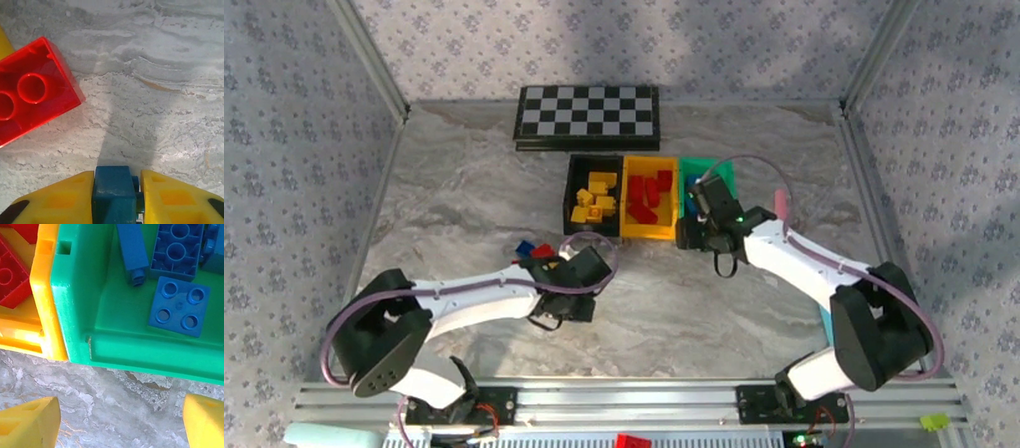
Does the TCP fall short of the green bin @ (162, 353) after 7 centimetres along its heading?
no

